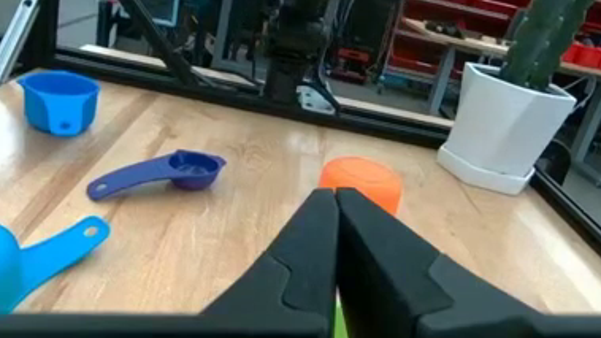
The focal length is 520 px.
Operator: 100mm wide hole, the blue cup seen at x=62, y=94 pass or not
[A] Yes
[B] No
Robot: [A]
